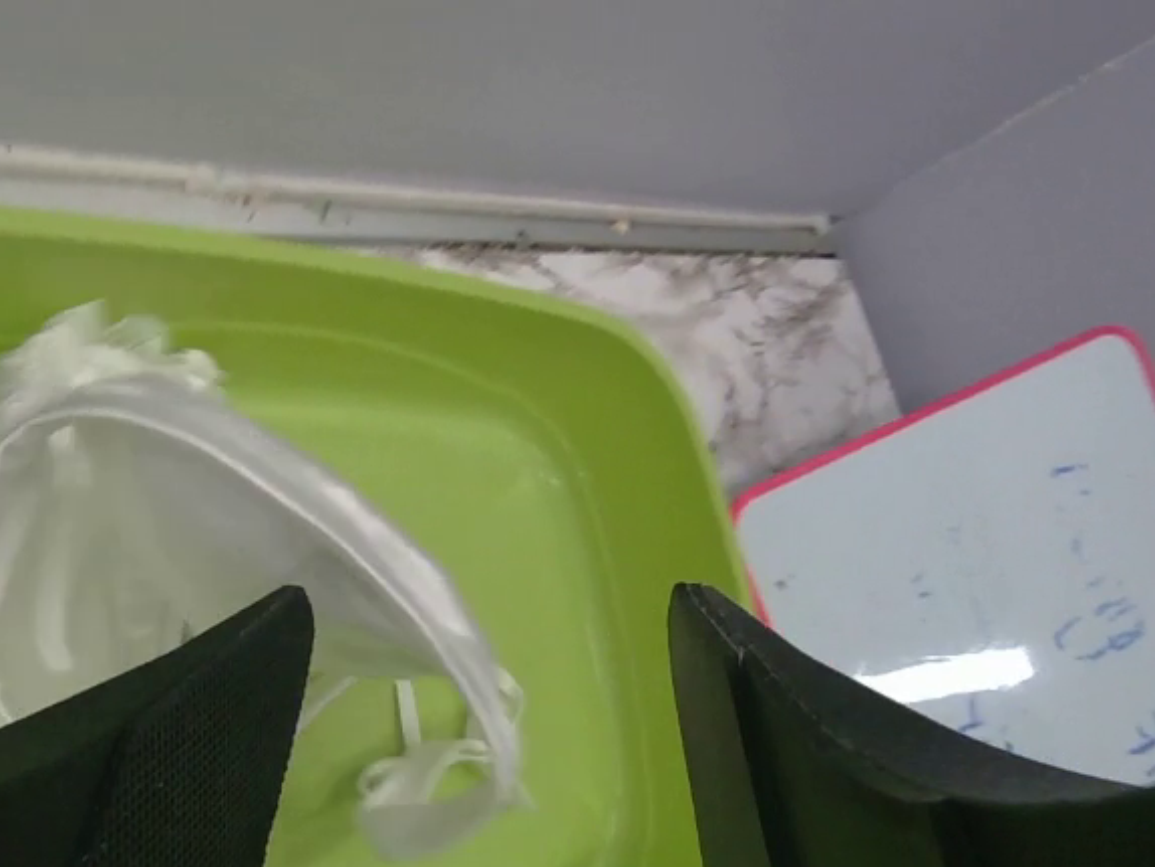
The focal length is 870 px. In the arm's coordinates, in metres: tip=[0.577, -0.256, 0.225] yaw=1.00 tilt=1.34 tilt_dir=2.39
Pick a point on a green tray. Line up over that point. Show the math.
Green tray: at (467, 391)
Where the gripper would land: (156, 729)
Offset right in the image ≈ 0.104 m
Offset up in the image ≈ 0.154 m
Image right, in the arm's axes = (cos(yaw), sin(yaw)) = (cos(1.00), sin(1.00)) = (0.540, 0.841)
Image up, in the arm's axes = (-sin(yaw), cos(yaw)) = (-0.841, 0.540)
Move = offset right × image right + offset up × image up = 0.104 × (0.540, 0.841) + 0.154 × (-0.841, 0.540) = (-0.073, 0.171) m
Target = tip + move = (0.577, -0.256) + (-0.073, 0.171) = (0.504, -0.085) m
Length of the move = √((-0.073)² + 0.171²) = 0.186 m
Already lined up (within 0.02 m)? 0.186 ≥ 0.02, so no
